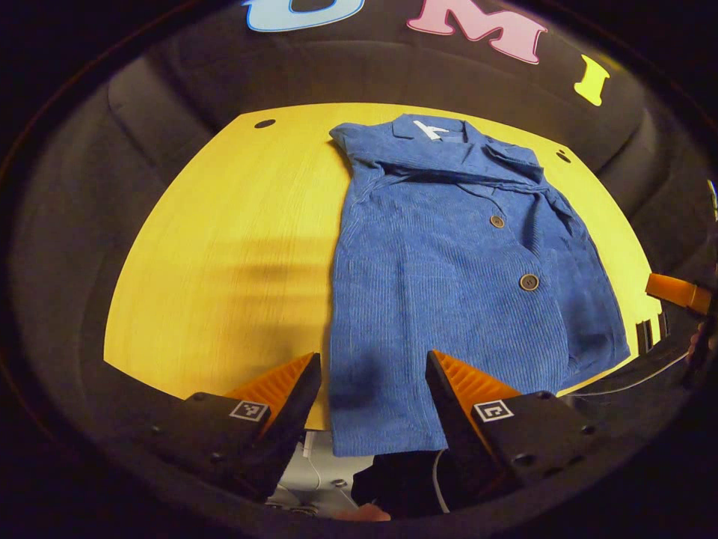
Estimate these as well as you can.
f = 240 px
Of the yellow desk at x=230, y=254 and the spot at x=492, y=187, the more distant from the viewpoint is the spot at x=492, y=187.
